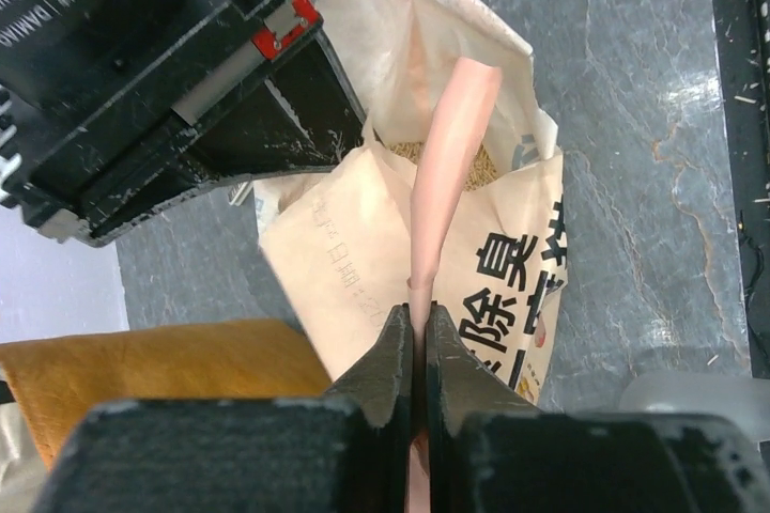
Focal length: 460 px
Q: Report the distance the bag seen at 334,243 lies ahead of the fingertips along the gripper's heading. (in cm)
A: About 2.9 cm.
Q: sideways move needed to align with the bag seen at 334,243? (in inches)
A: 1.2 in left, roughly.
